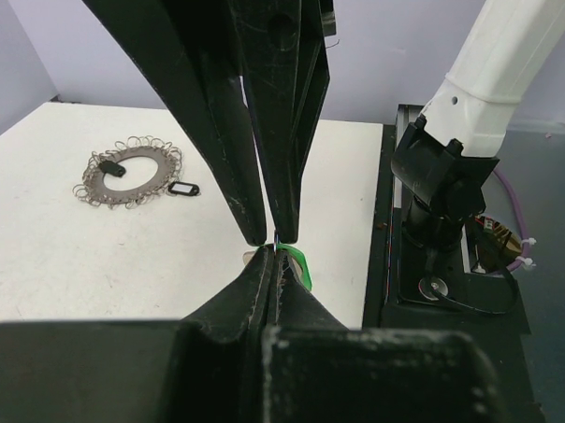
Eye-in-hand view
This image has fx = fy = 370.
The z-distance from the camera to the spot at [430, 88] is 0.622 metres.
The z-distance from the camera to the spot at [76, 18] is 0.687 metres.
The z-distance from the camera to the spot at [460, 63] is 0.306 metres.
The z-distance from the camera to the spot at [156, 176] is 0.569 metres.
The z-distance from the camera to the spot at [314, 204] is 0.504 metres.
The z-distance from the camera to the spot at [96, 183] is 0.568 metres.
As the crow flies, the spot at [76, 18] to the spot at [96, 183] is 0.353 metres.
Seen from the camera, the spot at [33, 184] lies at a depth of 0.582 metres.
